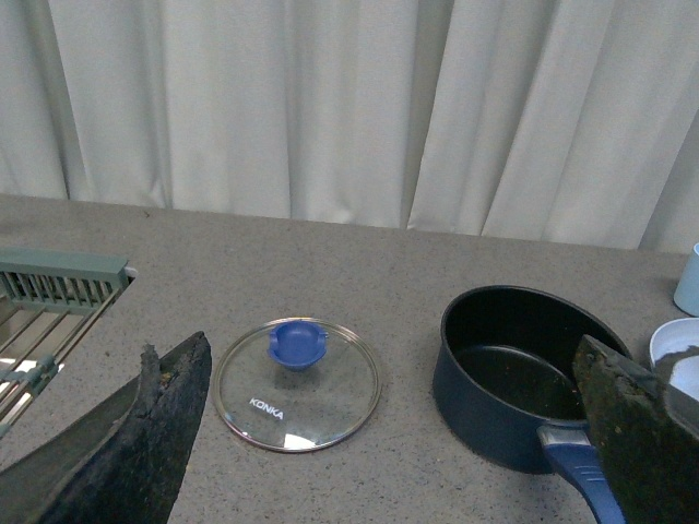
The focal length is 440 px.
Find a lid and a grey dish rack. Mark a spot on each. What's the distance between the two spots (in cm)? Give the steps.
Lid: pixel (297, 384), depth ~ 44.2 cm
Grey dish rack: pixel (55, 292), depth ~ 62.5 cm
Gap across the image ~ 38.3 cm
Depth gap = 62.5 - 44.2 = 18.3 cm
Straight-line distance = sqrt(gap across the image**2 + depth gap**2) = sqrt(38.3**2 + 18.3**2) = 42.4 cm
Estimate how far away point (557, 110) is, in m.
0.60
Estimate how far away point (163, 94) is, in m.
0.65
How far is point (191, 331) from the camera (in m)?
0.50
